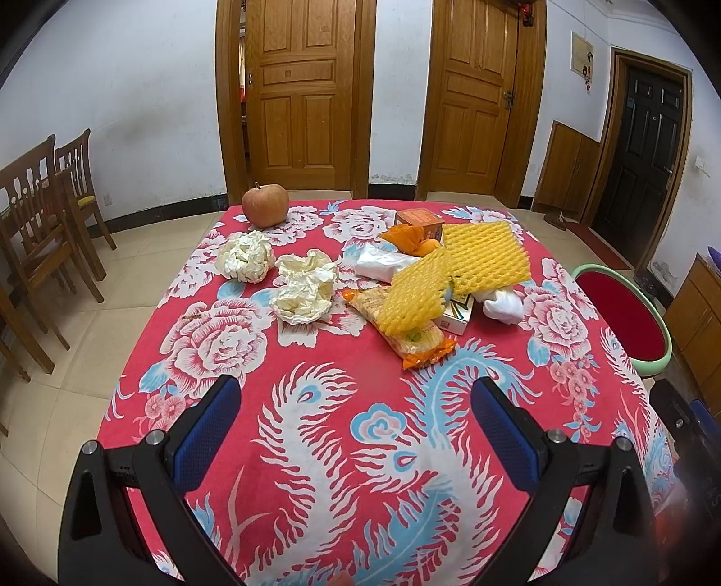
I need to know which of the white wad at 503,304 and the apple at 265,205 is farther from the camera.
The apple.
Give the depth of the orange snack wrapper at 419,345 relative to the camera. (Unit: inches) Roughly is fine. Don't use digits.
Eight inches.
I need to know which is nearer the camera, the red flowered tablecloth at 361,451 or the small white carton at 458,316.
The red flowered tablecloth.
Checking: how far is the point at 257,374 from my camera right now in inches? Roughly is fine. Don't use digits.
Eight inches.
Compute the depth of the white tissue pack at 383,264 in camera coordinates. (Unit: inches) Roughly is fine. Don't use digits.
Eleven inches.
